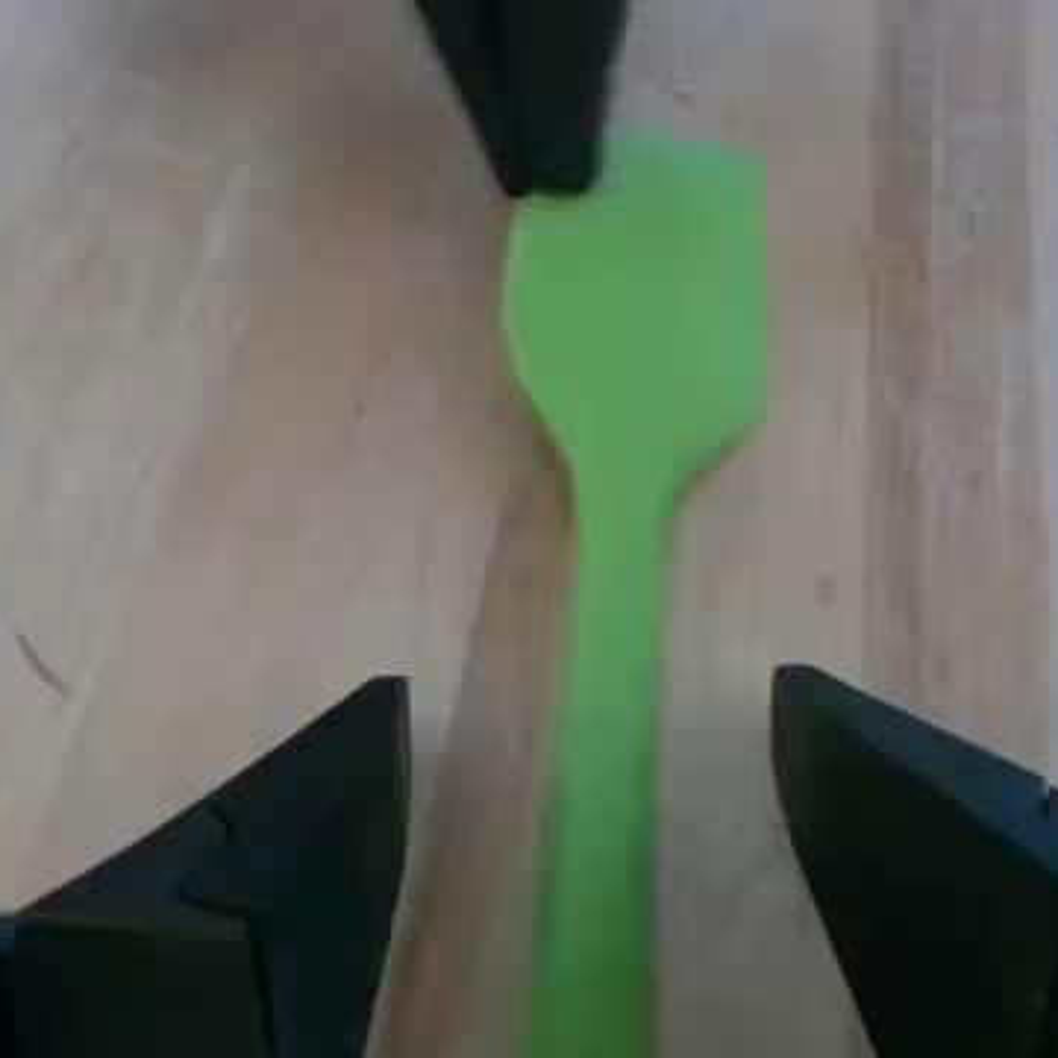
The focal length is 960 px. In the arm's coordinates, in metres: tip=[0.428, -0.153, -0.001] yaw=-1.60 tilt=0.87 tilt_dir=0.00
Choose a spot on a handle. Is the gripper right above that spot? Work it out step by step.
Handle: at (601, 768)
Spot straight below the gripper: (579, 714)
Error right in the picture ~ 0.002 m
Error up in the picture ~ -0.006 m
Picture right, in the arm's axes = (cos(yaw), sin(yaw)) = (cos(-1.60), sin(-1.60)) = (-0.029, -1.000)
Picture up, in the arm's axes = (-sin(yaw), cos(yaw)) = (1.000, -0.029)
Move = error right * picture right + error up * picture up = 0.002 * (-0.029, -1.000) + (-0.006) * (1.000, -0.029) = (-0.006, -0.002) m
Goal = tip + move = (0.428, -0.153) + (-0.006, -0.002) = (0.422, -0.155) m
Distance to move = sqrt((-0.006)**2 + (-0.002)**2) = 0.006 m
Lined up (within 0.02 m)? 0.006 < 0.02, so yes
